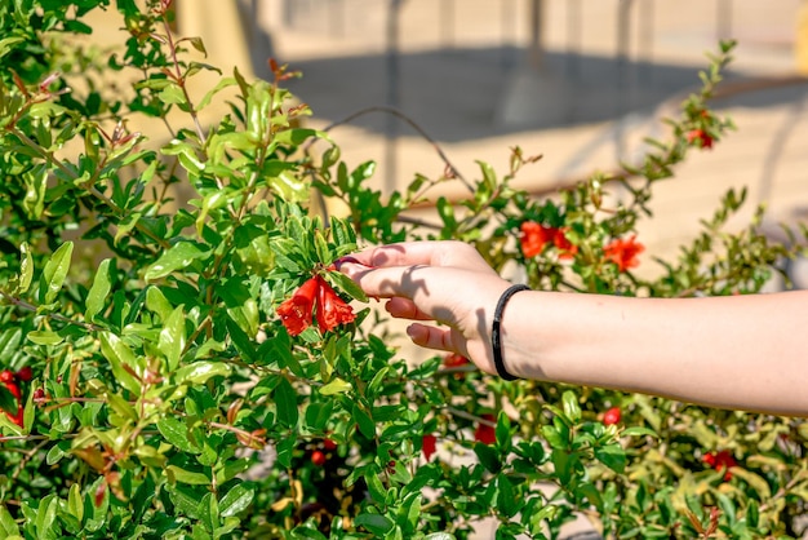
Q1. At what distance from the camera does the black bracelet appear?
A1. about 117.3 cm

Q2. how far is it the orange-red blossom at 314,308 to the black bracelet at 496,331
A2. about 13.3 cm

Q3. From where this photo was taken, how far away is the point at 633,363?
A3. about 114.7 cm

